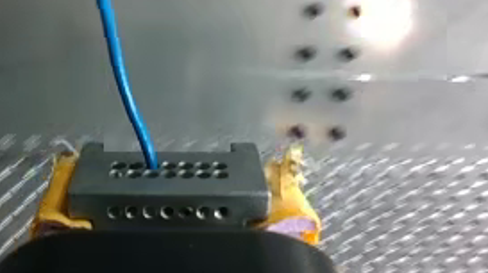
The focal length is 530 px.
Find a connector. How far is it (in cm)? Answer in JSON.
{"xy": [165, 200], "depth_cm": 11.4}
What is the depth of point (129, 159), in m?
0.124
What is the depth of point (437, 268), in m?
0.456
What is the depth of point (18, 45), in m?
0.395
